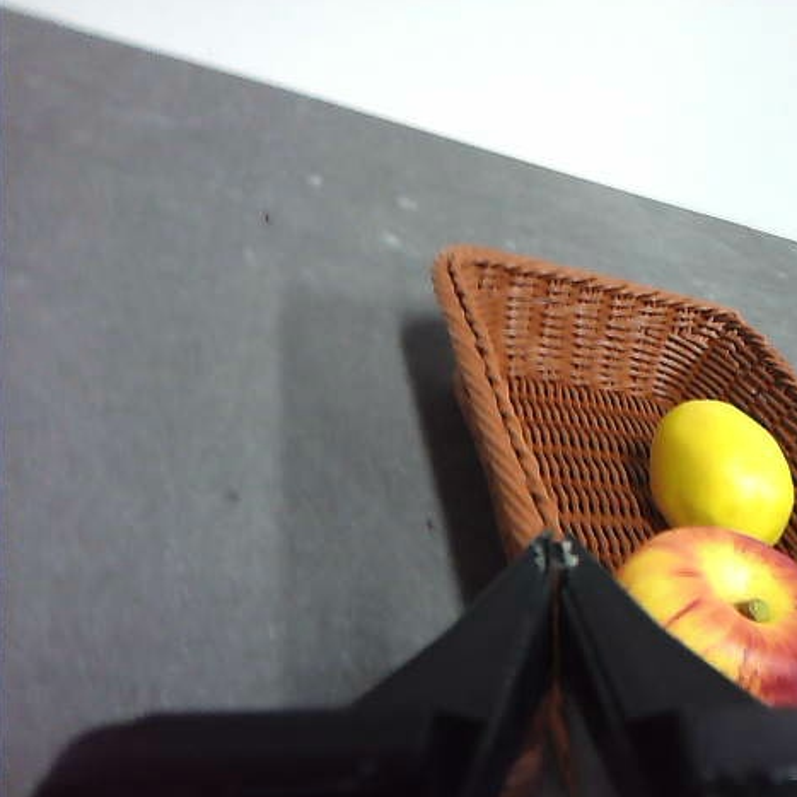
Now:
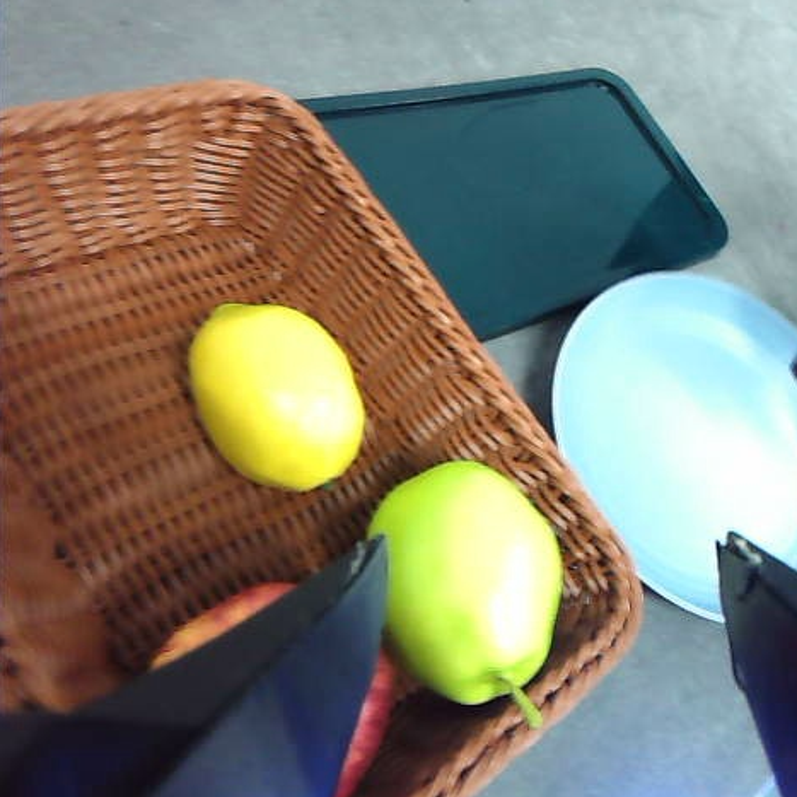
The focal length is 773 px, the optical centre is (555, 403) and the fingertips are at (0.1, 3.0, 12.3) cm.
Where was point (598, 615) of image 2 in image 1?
out of view
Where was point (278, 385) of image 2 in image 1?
[731, 449]
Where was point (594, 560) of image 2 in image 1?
out of view
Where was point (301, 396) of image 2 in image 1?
[748, 465]
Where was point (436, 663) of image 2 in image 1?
out of view
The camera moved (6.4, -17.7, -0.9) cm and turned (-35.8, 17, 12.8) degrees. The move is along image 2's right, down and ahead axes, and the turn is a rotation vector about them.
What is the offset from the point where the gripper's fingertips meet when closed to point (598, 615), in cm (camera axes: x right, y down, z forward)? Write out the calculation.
Match in image 1: out of view, so can't triangulate
Depth ≈ 30.2 cm
Right of the camera = (x - centre x) * depth / focal length = (598 - 555) * 30.2 / 773 = 1.7 cm
Down from the camera = (y - centre y) * depth / focal length = (615 - 403) * 30.2 / 773 = 8.3 cm
Offset = (right, down, depth) - fingertips = (1.7, 8.3, 30.2) - (0.1, 3.0, 12.3) = (1.6, 5.3, 17.9) cm
Between the fingers? no
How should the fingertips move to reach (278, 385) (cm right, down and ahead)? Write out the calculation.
Match in image 1: (731, 449)
Lens distortion: small
Corrected for the turn = (731, 449) rotated by (35.8, -17, -12.8) degrees = (448, -103)
Parallax in y = -103 - 385 = -488 px
Pixels from centre = -103 - 403 = -506 px
Depth = (focal length * move down - pixels from centre * move ahead) / parallax = (773 * (-17.7) - (-506) * (-0.9)) / (-488) = (-13682.1 - 455.4) / (-488) = -14137.5 / (-488) = 29.0 cm
Right of the camera = (x - centre x) * depth / focal length = (278 - 555) * 29.0 / 773 = -10.4 cm
Down from the camera = (y - centre y) * depth / focal length = (385 - 403) * 29.0 / 773 = -0.7 cm
Offset = (right, down, depth) - fingertips = (-10.4, -0.7, 29.0) - (0.1, 3.0, 12.3) = (-10.5, -3.7, 16.7) cm
Between the fingers? no
